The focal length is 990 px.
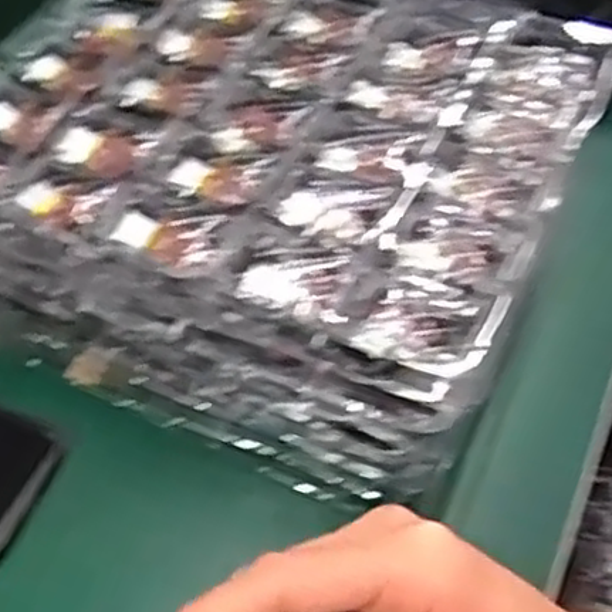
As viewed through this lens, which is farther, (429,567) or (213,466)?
(213,466)

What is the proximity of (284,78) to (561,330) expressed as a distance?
0.863 feet

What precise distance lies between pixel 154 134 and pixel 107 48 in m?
0.09

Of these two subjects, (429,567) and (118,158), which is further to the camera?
(118,158)

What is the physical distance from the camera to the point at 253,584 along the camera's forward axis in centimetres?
29.1

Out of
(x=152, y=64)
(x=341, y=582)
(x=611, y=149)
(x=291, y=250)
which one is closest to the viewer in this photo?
(x=341, y=582)

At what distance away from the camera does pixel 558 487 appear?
70.6cm

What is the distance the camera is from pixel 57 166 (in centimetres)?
45.2

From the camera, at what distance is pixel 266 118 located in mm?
485

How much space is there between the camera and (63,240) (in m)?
0.42

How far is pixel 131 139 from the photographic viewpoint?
1.560 ft

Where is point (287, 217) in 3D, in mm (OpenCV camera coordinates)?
(-9, -38, 439)

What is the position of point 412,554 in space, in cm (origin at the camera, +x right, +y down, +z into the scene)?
(3.1, 7.4, 29.8)

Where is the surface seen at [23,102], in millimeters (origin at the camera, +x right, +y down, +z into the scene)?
(-144, -104, 498)

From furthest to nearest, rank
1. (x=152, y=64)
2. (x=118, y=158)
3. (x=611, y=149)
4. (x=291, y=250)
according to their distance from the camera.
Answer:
(x=611, y=149), (x=152, y=64), (x=118, y=158), (x=291, y=250)

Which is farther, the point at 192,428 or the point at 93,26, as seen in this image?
the point at 93,26

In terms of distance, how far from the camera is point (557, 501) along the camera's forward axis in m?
0.71

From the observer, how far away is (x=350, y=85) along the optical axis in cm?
51.2

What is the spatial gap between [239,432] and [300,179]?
4.65 inches

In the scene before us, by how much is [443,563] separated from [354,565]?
2.7 cm

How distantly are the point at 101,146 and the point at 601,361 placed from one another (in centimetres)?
37.6

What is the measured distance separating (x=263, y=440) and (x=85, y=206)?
0.13 m

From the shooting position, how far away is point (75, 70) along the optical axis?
1.717ft
